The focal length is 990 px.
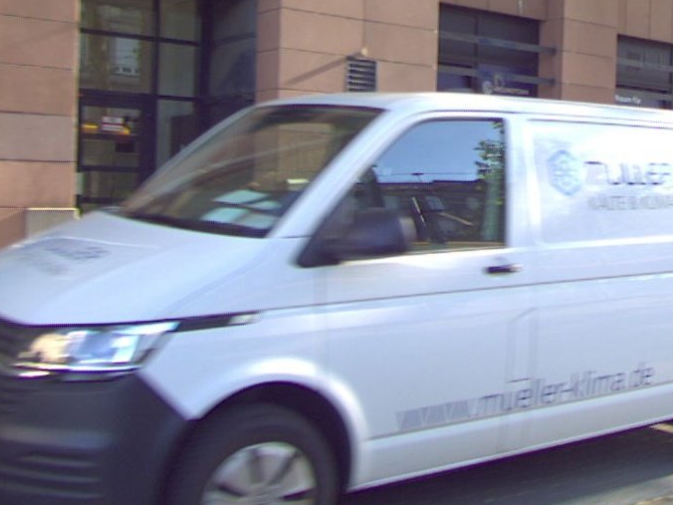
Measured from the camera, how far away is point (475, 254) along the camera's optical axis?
4368 millimetres

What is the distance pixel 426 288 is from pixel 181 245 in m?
1.04

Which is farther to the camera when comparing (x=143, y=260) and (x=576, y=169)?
(x=576, y=169)

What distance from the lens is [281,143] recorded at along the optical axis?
419 cm

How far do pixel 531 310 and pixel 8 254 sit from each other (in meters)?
2.25

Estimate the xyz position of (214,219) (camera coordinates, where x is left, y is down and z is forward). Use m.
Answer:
(0.47, -0.13, 4.00)

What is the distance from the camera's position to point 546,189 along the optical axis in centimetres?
463

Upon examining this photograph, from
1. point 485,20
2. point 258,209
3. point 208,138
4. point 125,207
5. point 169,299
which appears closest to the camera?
point 169,299

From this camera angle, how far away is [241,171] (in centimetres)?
441

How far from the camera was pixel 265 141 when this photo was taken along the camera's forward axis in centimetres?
442

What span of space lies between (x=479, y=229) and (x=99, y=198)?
194cm

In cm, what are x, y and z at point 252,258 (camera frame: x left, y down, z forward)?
(30, 2, 385)

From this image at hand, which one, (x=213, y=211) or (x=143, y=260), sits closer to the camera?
(x=143, y=260)

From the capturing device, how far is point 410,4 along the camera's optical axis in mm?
13734

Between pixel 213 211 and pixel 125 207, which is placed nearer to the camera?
pixel 213 211

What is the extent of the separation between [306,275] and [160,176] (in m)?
1.18

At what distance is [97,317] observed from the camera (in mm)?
3720

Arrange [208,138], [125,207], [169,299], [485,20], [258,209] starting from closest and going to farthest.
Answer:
[169,299]
[258,209]
[125,207]
[208,138]
[485,20]

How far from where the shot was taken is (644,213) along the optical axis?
4.99 metres

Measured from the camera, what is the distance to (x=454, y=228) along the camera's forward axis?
4.69m

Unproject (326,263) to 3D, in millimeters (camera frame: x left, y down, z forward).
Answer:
(29, 41, 3973)

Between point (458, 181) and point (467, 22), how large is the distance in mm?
10806

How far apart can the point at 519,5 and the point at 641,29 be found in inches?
114
